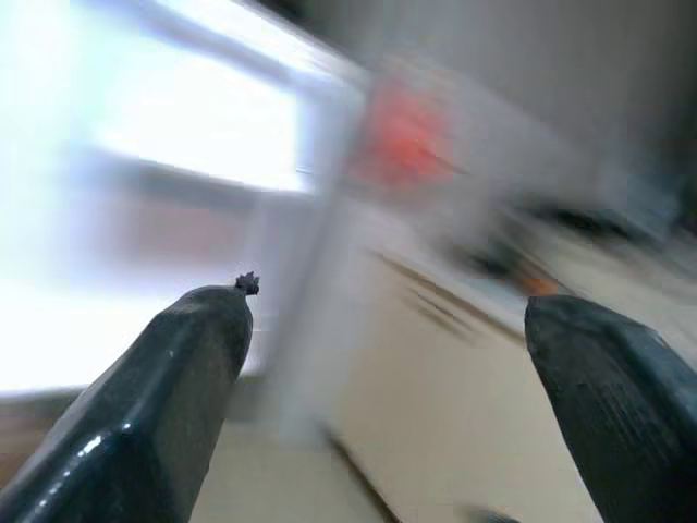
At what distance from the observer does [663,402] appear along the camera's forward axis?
0.06m

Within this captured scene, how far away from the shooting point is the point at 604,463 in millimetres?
70

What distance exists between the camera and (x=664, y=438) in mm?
59

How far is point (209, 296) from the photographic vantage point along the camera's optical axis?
84mm

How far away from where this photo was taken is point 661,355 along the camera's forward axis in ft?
0.21

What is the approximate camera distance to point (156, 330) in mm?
71

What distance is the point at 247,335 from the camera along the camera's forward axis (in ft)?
0.31

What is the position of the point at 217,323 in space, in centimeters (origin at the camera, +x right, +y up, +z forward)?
(-2.4, -1.1, 7.9)

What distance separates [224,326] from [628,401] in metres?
0.07

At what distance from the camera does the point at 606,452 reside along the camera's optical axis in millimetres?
69

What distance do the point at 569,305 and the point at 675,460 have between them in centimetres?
3.1

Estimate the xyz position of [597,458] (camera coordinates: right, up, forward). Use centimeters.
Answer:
(4.0, -3.2, 7.2)

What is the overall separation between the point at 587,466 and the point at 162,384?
2.81 inches

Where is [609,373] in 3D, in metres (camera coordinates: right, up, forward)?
(0.041, -0.018, 0.070)

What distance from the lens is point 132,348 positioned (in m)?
0.07
